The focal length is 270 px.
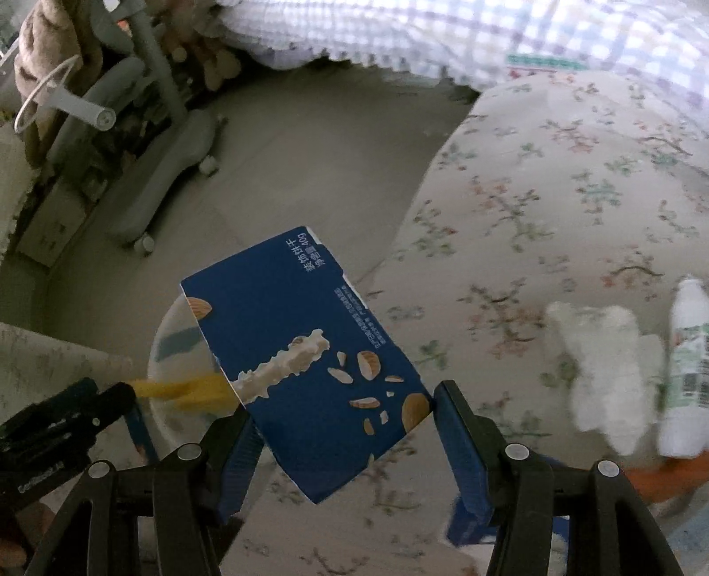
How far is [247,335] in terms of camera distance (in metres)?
0.10

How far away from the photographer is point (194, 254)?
31.22 inches

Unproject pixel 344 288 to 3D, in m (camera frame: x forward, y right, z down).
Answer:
(0.119, -0.004, -0.003)

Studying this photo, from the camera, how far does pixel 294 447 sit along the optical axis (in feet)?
0.29

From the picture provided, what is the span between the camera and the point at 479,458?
68 millimetres

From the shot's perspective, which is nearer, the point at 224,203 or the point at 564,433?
the point at 564,433

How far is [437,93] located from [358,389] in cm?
94.1

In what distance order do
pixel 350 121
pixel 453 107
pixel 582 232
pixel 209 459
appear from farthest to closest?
pixel 350 121, pixel 453 107, pixel 582 232, pixel 209 459

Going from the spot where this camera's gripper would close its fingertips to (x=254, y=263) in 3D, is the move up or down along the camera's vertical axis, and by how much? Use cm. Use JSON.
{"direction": "up", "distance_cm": 5.0}

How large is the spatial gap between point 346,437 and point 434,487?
9.2 centimetres

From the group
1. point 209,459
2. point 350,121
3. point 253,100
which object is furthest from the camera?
point 253,100

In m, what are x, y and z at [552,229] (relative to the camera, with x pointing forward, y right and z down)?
(0.180, 0.139, -0.047)

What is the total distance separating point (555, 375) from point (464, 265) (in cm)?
9.3

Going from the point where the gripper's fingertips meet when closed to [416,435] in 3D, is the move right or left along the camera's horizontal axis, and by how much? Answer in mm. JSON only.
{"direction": "right", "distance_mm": 35}

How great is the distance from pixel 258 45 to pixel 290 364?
1.13 metres

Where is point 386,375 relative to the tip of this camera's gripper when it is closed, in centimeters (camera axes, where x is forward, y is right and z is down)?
(-2.3, 1.0, -0.9)

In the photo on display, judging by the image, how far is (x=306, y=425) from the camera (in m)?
0.09

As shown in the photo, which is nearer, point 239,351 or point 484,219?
point 239,351

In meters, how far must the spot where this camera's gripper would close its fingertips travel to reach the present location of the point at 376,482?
0.08

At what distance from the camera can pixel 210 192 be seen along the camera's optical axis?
2.983 ft

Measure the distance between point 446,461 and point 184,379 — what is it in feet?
0.90

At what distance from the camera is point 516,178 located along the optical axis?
8.16 inches

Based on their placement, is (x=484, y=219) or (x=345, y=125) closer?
(x=484, y=219)

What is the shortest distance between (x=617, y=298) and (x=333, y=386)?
18.4 centimetres

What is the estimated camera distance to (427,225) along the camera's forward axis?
0.22 m

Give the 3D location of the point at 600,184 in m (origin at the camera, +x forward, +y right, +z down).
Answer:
(0.178, 0.198, -0.089)

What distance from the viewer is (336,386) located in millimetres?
101
